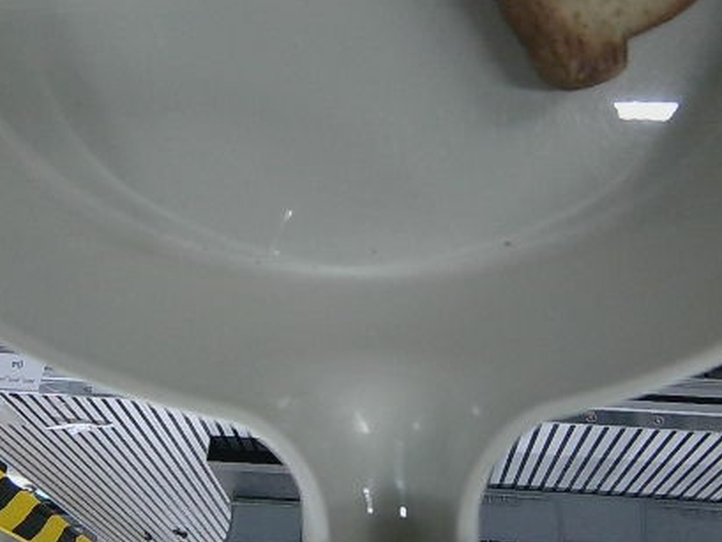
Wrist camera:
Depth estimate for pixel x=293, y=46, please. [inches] Roughly 7.4 in.
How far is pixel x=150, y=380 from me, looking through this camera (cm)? The camera is 14.1 cm from pixel x=150, y=380.
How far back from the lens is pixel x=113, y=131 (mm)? The depth is 188 mm.
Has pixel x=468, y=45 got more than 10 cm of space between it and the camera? Yep
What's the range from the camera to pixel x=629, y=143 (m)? The depth is 0.189 m.
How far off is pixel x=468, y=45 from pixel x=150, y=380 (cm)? Estimated: 10.3 cm.
